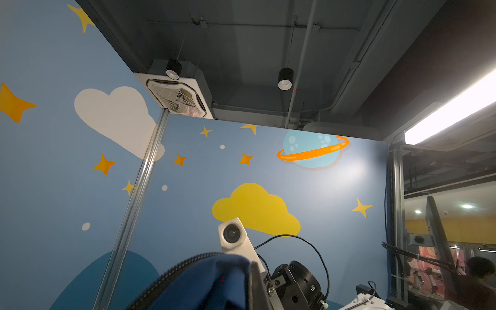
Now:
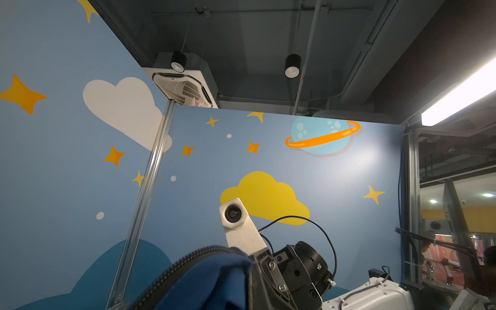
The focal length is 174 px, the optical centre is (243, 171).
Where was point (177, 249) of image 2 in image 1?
[165, 260]
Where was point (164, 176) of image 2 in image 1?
[155, 186]
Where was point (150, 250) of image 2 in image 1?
[138, 262]
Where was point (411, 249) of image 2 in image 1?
[397, 262]
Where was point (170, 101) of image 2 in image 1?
[164, 110]
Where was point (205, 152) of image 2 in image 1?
[198, 162]
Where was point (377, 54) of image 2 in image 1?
[364, 72]
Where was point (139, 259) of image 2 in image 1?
[126, 272]
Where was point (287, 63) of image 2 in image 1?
[281, 76]
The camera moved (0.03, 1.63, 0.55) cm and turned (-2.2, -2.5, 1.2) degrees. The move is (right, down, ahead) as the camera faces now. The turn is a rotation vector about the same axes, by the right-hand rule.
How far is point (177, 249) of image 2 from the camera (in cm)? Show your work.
Match in image 1: (165, 260)
Lens distortion: small, but non-square pixels can throw off triangulation
Estimated depth ≈ 70.3 cm
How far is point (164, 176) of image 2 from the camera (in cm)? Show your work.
Match in image 1: (155, 186)
Lens distortion: small
Corrected for the turn = (155, 186) rotated by (2.2, 2.5, -1.2) degrees = (165, 181)
Shift in y = 181 - 176 = 5 px, too small to triangulate
Estimated depth ≈ 78.4 cm
